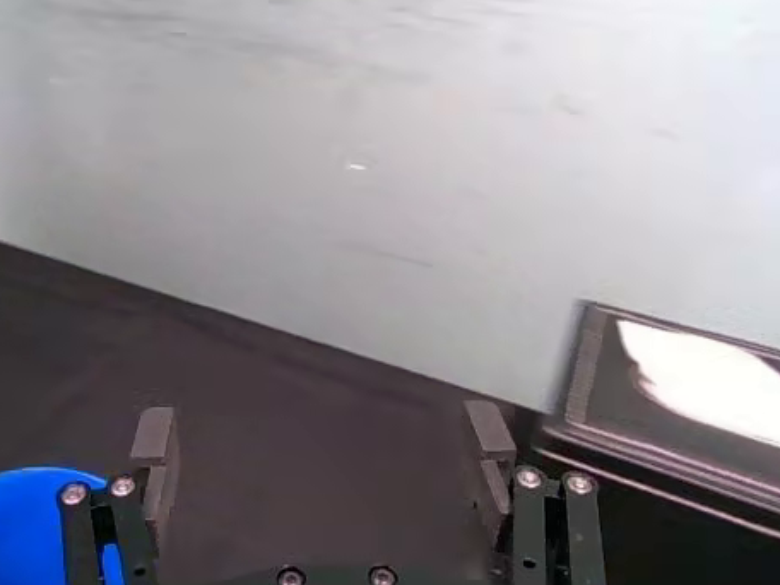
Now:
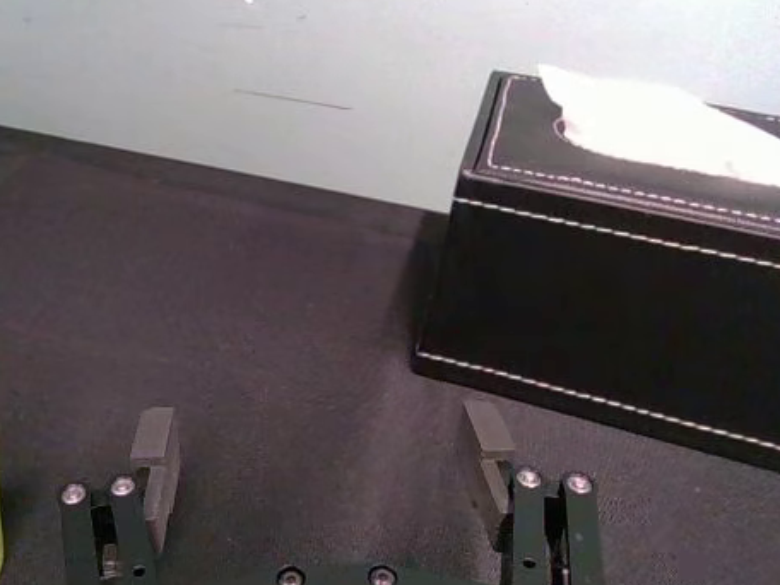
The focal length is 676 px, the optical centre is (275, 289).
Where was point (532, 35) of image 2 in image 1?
[625, 221]
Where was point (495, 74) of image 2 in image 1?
[580, 301]
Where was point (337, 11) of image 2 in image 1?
[437, 184]
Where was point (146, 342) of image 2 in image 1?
[247, 527]
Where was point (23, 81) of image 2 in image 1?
[144, 216]
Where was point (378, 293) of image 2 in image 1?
[461, 494]
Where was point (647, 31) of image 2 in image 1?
[741, 228]
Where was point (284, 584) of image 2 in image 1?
on the gripper
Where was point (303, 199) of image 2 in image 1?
[395, 383]
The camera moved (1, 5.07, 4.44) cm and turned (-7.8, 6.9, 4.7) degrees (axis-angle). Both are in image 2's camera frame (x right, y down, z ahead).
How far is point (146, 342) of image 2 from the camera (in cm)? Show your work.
Same point in image 1: (247, 527)
Lens distortion: small
With the camera's turn undone = (247, 527) rotated by (7.8, -6.9, -4.7) degrees = (183, 434)
Shift in y = 434 - 342 = 92 px
Pixels from centre = 434 - 289 = 145 px
Depth = (focal length * move down - pixels from centre * move ahead) / shift = (676 * 5.07 - 145 * 4.44) / 92 = (3427.32 - 643.8) / 92 = 2783.52 / 92 = 30.3 cm
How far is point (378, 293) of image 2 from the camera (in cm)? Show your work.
Same point in image 1: (461, 494)
Lens distortion: small
With the camera's turn undone = (461, 494) rotated by (7.8, -6.9, -4.7) degrees = (383, 381)
Shift in y = 381 - 293 = 88 px
Pixels from centre = 381 - 289 = 92 px
Depth = (focal length * move down - pixels from centre * move ahead) / shift = (676 * 5.07 - 92 * 4.44) / 88 = (3427.32 - 408.48) / 88 = 3018.84 / 88 = 34.3 cm
